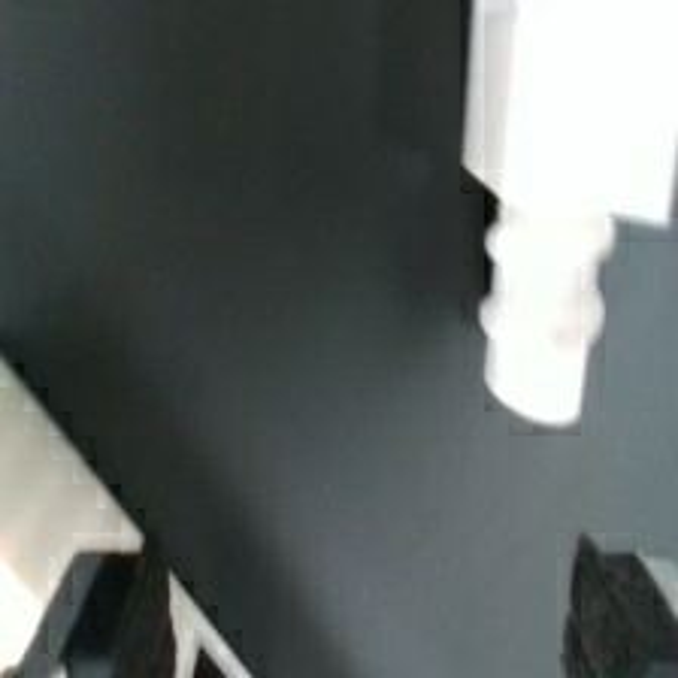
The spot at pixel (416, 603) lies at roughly fourteen centimetres from the camera.
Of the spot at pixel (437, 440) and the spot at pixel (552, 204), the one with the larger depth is the spot at pixel (437, 440).
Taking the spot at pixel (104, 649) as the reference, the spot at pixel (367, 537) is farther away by seven centimetres.
